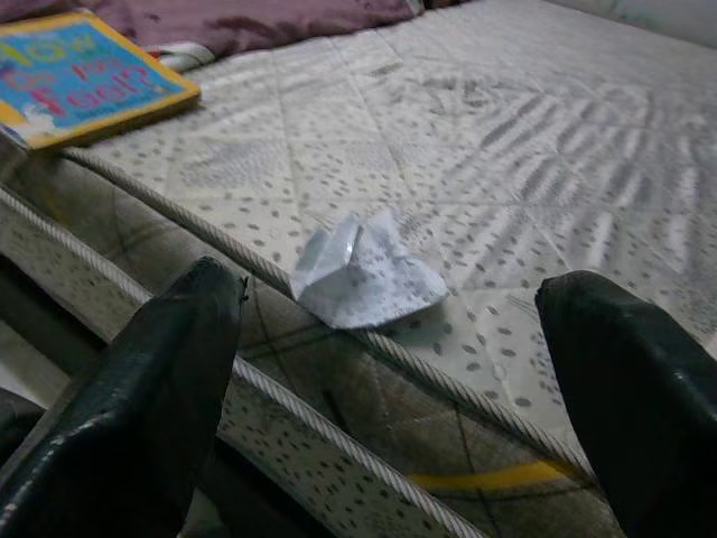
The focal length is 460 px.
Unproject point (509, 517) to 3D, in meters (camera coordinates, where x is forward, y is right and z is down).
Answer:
(0.231, 0.077, 0.128)

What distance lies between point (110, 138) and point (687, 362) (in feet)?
1.419

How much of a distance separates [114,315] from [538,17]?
108.5 centimetres

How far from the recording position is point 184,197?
0.338 m

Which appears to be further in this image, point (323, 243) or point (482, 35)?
point (482, 35)

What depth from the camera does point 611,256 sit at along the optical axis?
0.359m

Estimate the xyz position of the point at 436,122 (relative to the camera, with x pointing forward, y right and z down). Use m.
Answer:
(0.504, 0.088, -0.159)

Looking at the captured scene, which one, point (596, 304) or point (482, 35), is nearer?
point (596, 304)

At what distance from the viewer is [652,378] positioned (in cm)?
6.4

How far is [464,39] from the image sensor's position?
0.790 metres

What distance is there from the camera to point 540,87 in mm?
651

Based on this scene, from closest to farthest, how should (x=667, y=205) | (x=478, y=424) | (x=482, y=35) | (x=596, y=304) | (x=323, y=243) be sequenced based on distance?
(x=596, y=304), (x=478, y=424), (x=323, y=243), (x=667, y=205), (x=482, y=35)

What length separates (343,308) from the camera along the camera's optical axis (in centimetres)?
25.4

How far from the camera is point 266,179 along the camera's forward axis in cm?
36.9

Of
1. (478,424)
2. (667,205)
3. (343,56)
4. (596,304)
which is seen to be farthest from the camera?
(343,56)

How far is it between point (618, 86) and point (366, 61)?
0.412m

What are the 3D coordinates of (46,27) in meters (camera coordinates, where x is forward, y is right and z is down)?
(0.458, -0.312, -0.239)

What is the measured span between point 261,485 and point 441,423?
0.222m

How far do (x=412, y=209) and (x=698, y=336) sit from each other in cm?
21.5

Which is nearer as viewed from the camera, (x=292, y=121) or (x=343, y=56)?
(x=292, y=121)

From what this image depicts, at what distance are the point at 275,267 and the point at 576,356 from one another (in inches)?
8.91

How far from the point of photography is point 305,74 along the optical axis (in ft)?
1.820

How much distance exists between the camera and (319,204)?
352mm
